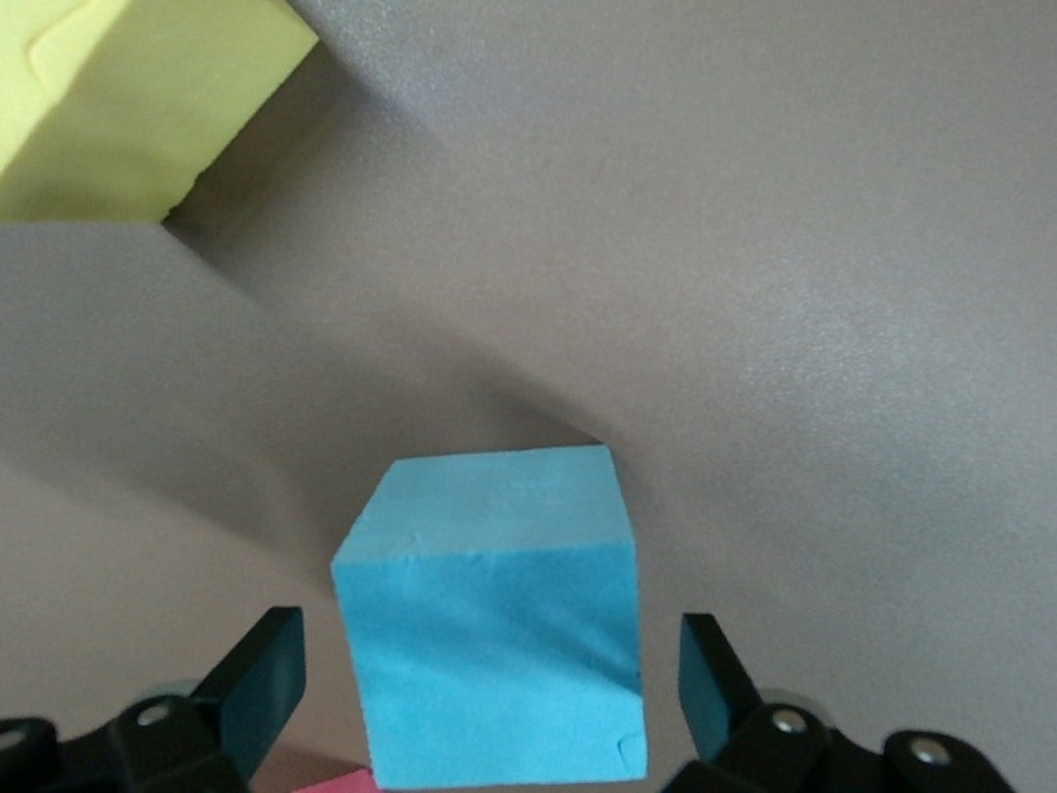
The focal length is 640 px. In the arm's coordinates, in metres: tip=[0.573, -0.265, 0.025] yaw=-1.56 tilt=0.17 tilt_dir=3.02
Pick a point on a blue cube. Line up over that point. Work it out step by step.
Blue cube: at (496, 636)
Spot straight below the gripper: (493, 645)
Offset right in the picture: about 0.004 m
Offset up in the picture: about 0.022 m
Picture right, in the arm's axes = (cos(yaw), sin(yaw)) = (cos(-1.56), sin(-1.56)) = (0.011, -1.000)
Picture up, in the arm's axes = (-sin(yaw), cos(yaw)) = (1.000, 0.011)
Move = offset right * picture right + offset up * picture up = 0.004 * (0.011, -1.000) + 0.022 * (1.000, 0.011) = (0.022, -0.004) m
New position = tip + move = (0.573, -0.265) + (0.022, -0.004) = (0.595, -0.269) m
Distance to move = sqrt(0.022^2 + (-0.004)^2) = 0.022 m
Lined up already (within 0.02 m)? 0.022 >= 0.02, so no
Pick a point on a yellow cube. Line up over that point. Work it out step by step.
Yellow cube: at (118, 98)
Spot straight below the gripper: (493, 645)
Offset right in the picture: about -0.062 m
Offset up in the picture: about 0.128 m
Picture right, in the arm's axes = (cos(yaw), sin(yaw)) = (cos(-1.56), sin(-1.56)) = (0.011, -1.000)
Picture up, in the arm's axes = (-sin(yaw), cos(yaw)) = (1.000, 0.011)
Move = offset right * picture right + offset up * picture up = -0.062 * (0.011, -1.000) + 0.128 * (1.000, 0.011) = (0.127, 0.063) m
New position = tip + move = (0.573, -0.265) + (0.127, 0.063) = (0.700, -0.202) m
Distance to move = sqrt(0.127^2 + 0.063^2) = 0.142 m
Lined up already (within 0.02 m)? 0.142 >= 0.02, so no
